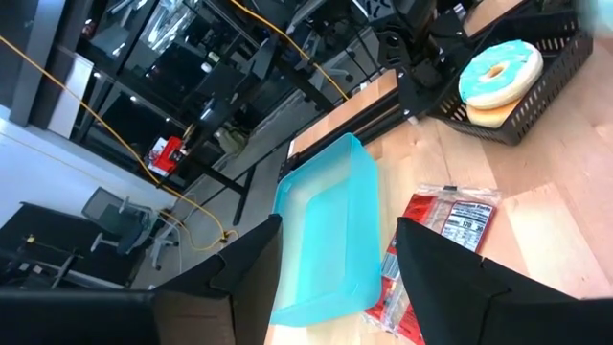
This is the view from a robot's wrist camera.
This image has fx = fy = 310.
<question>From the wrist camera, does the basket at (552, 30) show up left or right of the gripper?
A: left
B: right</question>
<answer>B</answer>
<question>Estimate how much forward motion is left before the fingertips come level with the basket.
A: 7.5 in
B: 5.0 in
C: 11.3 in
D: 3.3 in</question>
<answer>C</answer>
